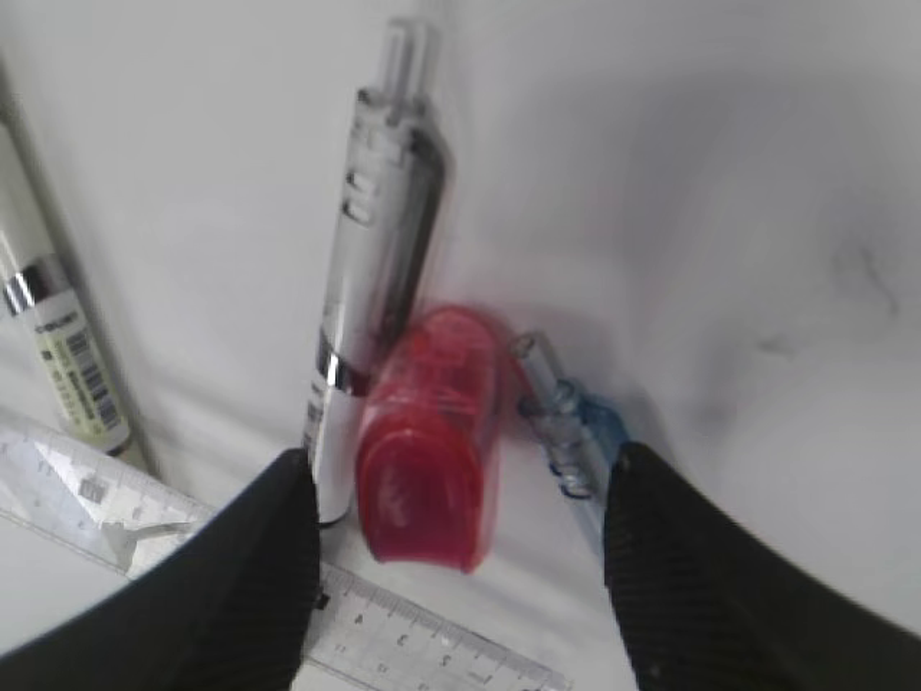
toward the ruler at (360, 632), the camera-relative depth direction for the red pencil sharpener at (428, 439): farther
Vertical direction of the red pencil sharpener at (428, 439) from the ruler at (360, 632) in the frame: up
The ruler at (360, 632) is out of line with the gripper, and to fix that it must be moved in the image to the right.
